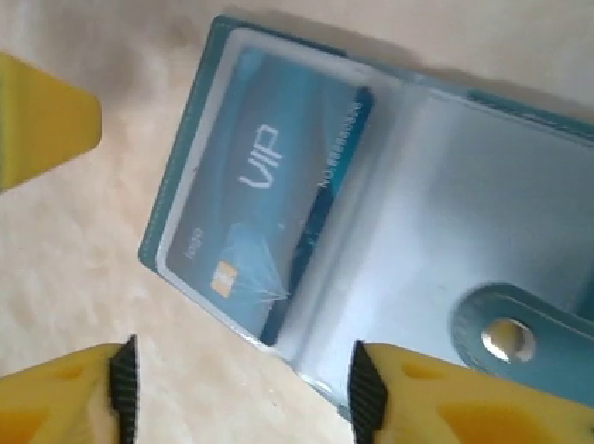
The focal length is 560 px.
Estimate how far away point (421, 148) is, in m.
0.152
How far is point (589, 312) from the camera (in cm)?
12.7
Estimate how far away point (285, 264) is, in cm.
17.4
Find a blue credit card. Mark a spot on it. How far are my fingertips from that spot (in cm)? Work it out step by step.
Where the fingertips would meet: pixel (243, 370), depth ≈ 9.3 cm
Blue credit card: pixel (288, 126), depth ≈ 17.6 cm
Ahead = object depth - fingertip depth = 17.6 - 9.3 = 8.3 cm
Right of the fingertips ≈ 1.5 cm
Down from the fingertips ≈ -4.6 cm
Distance = √(ahead² + right² + down²) = √(8.3² + 1.5² + (-4.6)²) = 9.6 cm
